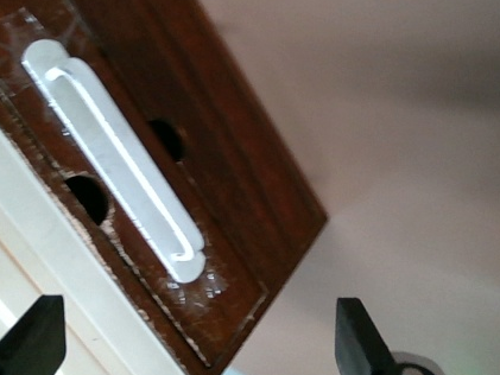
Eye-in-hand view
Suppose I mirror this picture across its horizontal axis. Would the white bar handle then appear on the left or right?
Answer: Left
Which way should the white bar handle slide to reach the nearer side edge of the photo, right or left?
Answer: Left
